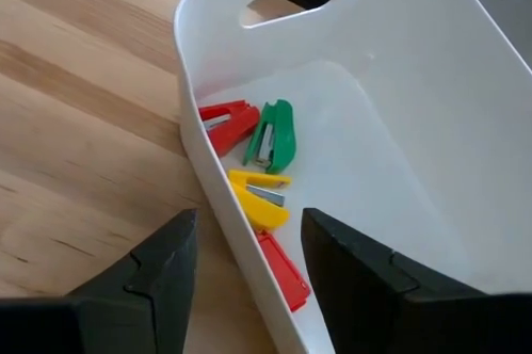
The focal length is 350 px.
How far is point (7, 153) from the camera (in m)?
0.164
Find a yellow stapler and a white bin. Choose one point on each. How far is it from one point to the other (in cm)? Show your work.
Yellow stapler: at (261, 203), depth ≈ 17.1 cm
White bin: at (424, 162), depth ≈ 20.7 cm
Gap across the image ≈ 10.4 cm
Depth gap = 20.7 − 17.1 = 3.6 cm
Distance = √(gap across the image² + depth gap²) = √(10.4² + 3.6²) = 11.0 cm
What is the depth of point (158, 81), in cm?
19.8
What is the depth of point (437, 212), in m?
0.210
